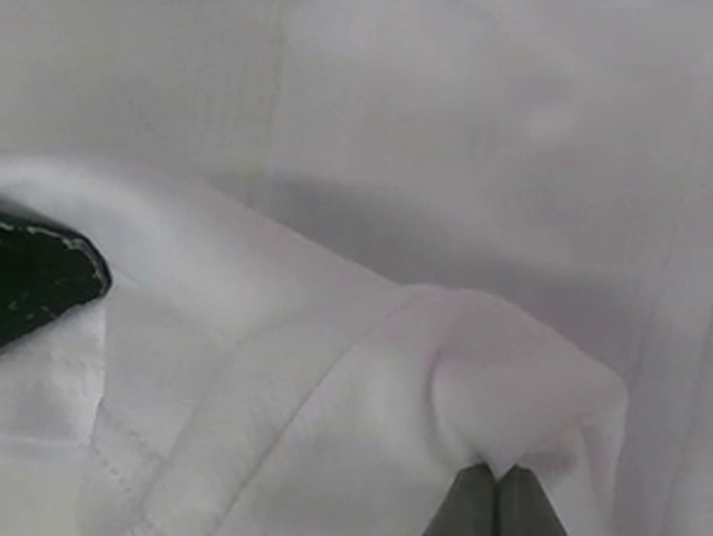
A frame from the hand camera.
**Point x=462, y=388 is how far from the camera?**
Around 145 millimetres.

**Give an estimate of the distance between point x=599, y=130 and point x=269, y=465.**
Around 134 millimetres.

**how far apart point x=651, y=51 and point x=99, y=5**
Around 193 millimetres.

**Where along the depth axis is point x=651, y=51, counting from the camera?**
Around 239 millimetres.

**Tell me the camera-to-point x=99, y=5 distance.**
Around 343 millimetres.

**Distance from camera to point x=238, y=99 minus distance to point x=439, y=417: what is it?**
Around 164 millimetres.

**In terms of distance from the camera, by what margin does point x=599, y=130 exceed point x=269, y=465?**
Around 83 millimetres.

